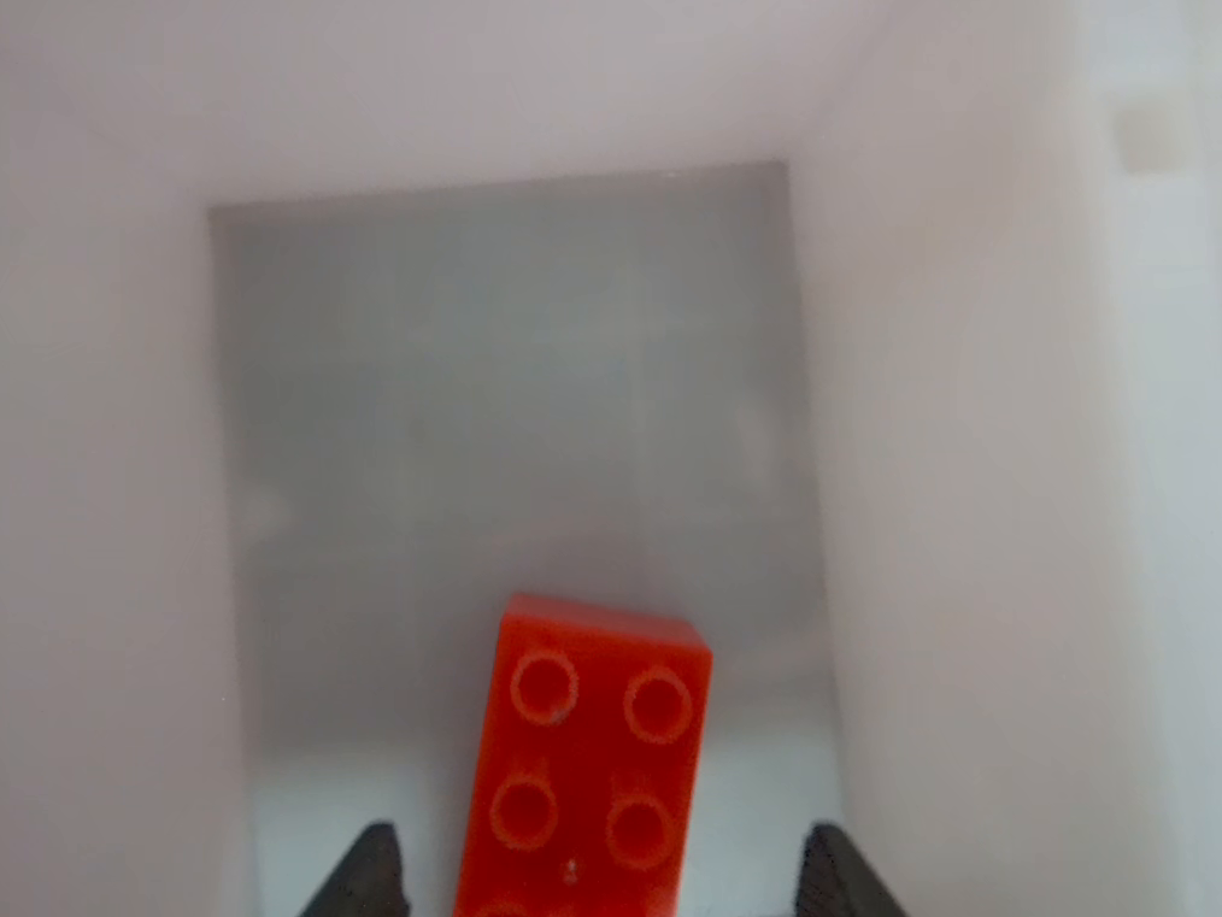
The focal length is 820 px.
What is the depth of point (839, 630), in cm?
13.5
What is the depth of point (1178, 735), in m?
0.06
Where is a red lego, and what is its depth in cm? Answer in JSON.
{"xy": [598, 677], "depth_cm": 11.7}
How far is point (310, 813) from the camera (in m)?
0.13
